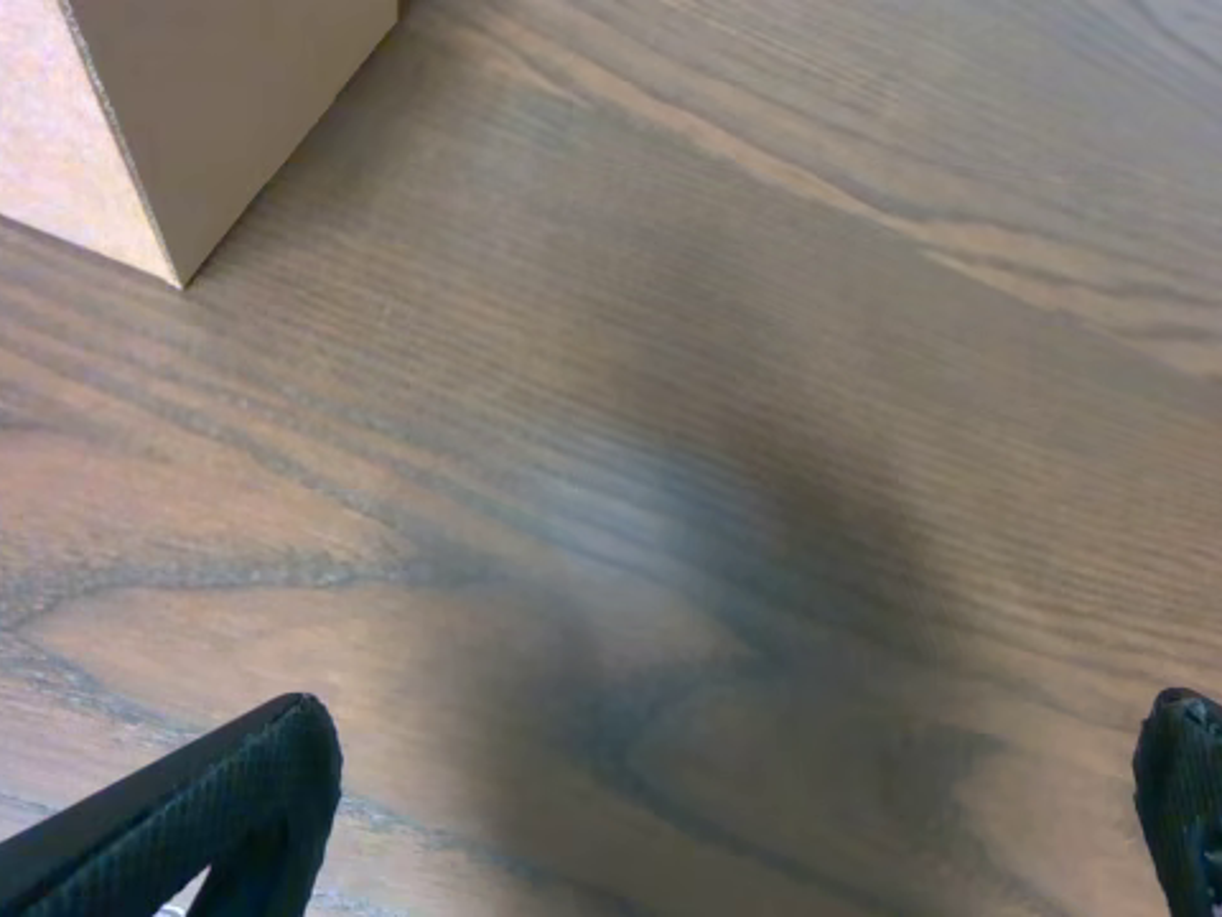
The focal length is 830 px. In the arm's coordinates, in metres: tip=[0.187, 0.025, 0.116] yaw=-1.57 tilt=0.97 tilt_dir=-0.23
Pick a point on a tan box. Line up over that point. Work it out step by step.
Tan box: at (120, 110)
Spot straight below the gripper: (561, 836)
Gap right in the image ≈ -0.121 m
Gap up in the image ≈ 0.136 m
Image right, in the arm's axes = (cos(yaw), sin(yaw)) = (cos(-1.57), sin(-1.57)) = (0.001, -1.000)
Image up, in the arm's axes = (-sin(yaw), cos(yaw)) = (1.000, 0.001)
Move = gap right × image right + gap up × image up = -0.121 × (0.001, -1.000) + 0.136 × (1.000, 0.001) = (0.136, 0.121) m
Target = tip + move = (0.187, 0.025) + (0.136, 0.121) = (0.323, 0.146) m
Length of the move = √(0.136² + 0.121²) = 0.182 m
Already lined up (within 0.02 m)? 0.182 ≥ 0.02, so no
